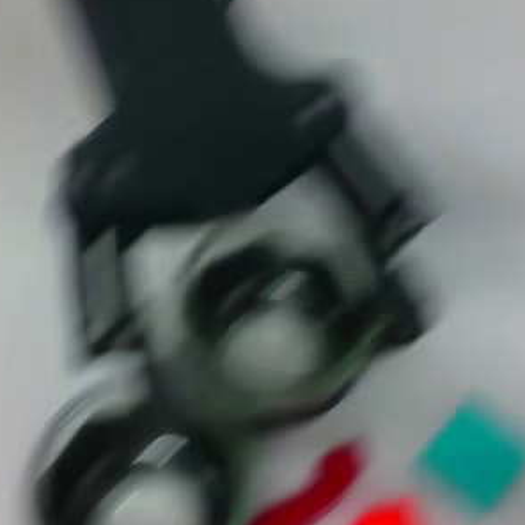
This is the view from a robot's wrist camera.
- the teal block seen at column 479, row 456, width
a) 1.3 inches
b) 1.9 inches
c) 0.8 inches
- a) 1.3 inches
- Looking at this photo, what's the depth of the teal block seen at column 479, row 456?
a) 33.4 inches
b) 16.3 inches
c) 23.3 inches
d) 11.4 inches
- b) 16.3 inches
